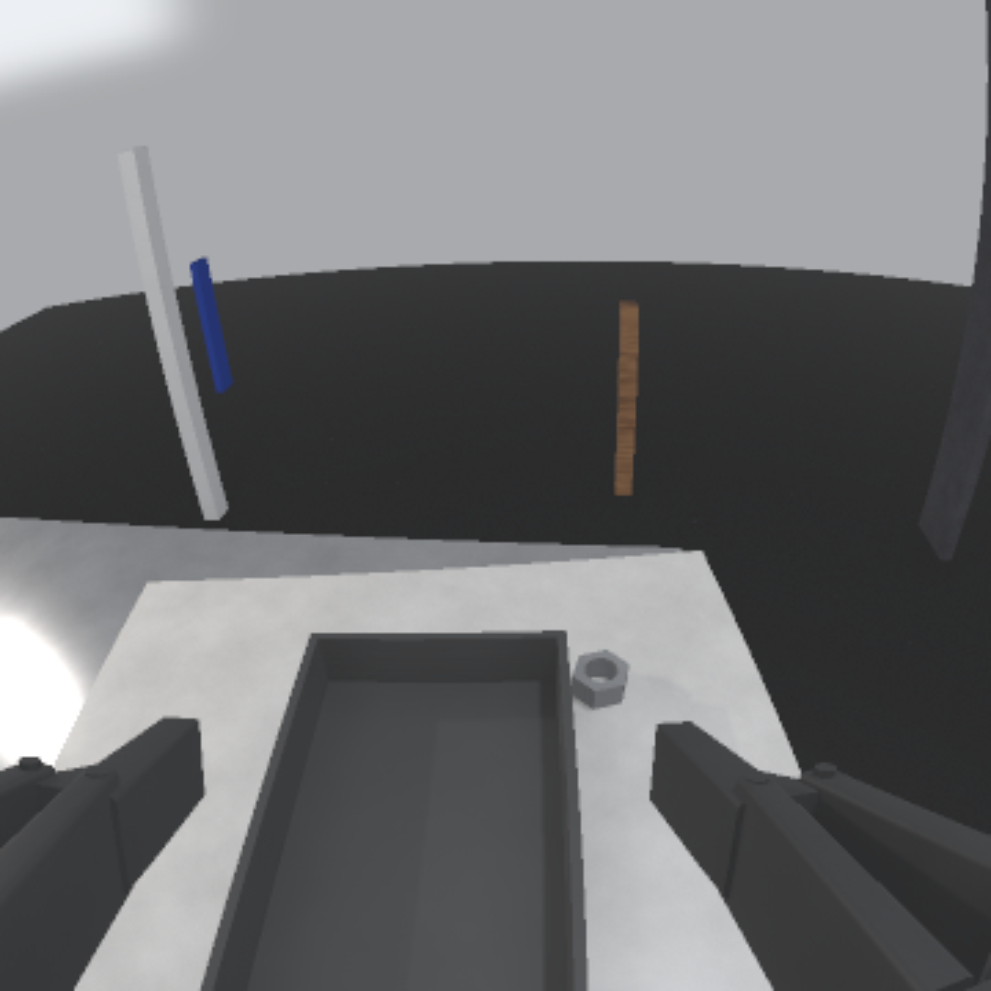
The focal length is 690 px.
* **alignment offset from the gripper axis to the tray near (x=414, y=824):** left: 0.8 centimeters, down: 10.8 centimeters
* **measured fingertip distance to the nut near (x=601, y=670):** 28.8 centimeters
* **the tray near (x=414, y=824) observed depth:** 33.7 centimeters
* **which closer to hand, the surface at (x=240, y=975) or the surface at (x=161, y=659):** the surface at (x=240, y=975)
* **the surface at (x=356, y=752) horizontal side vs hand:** left
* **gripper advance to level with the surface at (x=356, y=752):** 23.0 centimeters
